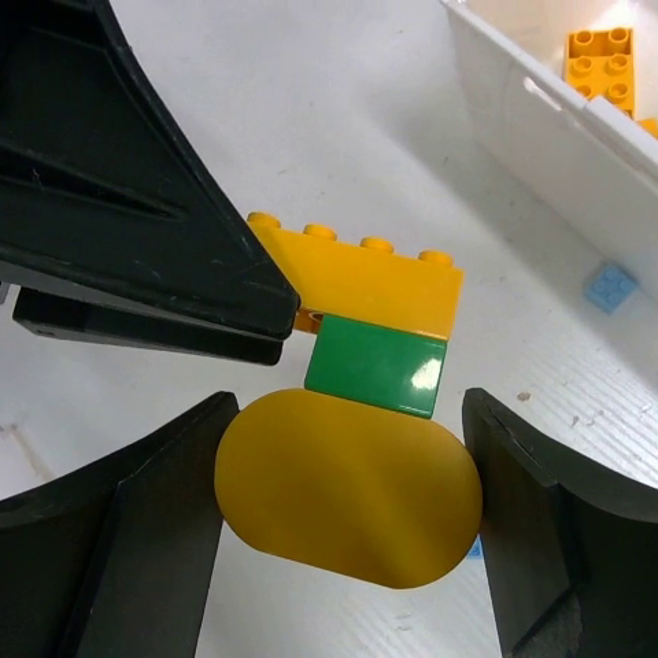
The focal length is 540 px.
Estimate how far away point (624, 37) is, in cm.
26.2
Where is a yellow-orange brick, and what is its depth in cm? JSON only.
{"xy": [603, 62], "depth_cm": 26.1}
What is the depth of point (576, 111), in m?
0.185
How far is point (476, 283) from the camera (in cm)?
26.8
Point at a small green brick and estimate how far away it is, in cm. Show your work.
Location: (377, 372)
Opposite edges: (313, 350), (439, 380)
Size in the image = sqrt((439 - 313)^2 + (380 - 350)^2) = 130 px
True size: about 3.1 cm
Distance from the camera = focal length * true size / size in the image = 540 * 3.1 / 130 = 12.9 cm
